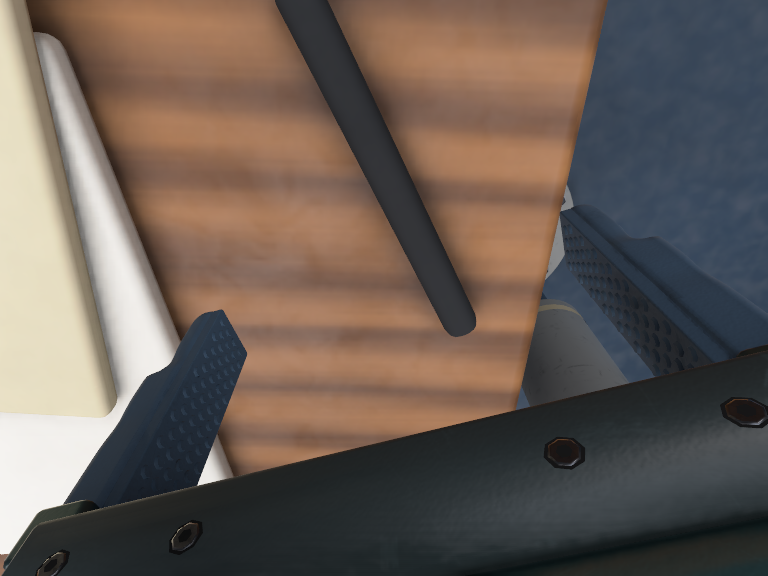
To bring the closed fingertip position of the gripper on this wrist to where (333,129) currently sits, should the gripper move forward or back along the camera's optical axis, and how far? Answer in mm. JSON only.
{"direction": "forward", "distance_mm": 80}

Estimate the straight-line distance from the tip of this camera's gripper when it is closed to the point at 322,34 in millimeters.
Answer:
117

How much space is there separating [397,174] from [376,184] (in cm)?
1.1

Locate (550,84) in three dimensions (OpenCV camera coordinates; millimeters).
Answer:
(80, -98, 225)

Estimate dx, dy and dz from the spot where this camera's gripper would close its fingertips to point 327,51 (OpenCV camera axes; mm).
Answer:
(-26, -100, 45)

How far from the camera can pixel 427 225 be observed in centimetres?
24.0

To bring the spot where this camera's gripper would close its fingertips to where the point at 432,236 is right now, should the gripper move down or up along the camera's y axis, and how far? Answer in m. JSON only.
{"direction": "up", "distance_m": 0.027}

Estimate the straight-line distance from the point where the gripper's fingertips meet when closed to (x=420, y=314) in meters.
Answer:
0.137

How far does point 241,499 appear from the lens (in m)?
0.065

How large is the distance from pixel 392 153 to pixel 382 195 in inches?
0.81

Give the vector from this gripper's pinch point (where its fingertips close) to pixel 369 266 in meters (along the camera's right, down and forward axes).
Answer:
(-0.011, -0.012, 0.118)

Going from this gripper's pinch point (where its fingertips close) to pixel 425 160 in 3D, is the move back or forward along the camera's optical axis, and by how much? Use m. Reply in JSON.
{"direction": "forward", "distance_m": 0.088}

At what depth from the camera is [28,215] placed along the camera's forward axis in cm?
21.0

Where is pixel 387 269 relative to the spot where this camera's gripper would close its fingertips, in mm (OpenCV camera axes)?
(0, -11, 119)

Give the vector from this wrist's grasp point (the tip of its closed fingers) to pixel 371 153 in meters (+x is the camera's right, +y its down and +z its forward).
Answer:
(-0.008, -0.063, 0.066)

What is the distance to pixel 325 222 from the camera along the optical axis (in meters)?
0.257

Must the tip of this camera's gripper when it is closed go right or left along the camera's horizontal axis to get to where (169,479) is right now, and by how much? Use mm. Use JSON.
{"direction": "left", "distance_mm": 51}

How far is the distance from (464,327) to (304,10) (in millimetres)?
175

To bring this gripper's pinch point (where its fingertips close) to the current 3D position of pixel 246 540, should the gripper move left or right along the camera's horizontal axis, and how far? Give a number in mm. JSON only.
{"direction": "left", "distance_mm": 20}

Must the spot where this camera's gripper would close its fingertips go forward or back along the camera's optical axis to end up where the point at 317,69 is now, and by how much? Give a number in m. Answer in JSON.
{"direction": "forward", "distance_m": 0.050}
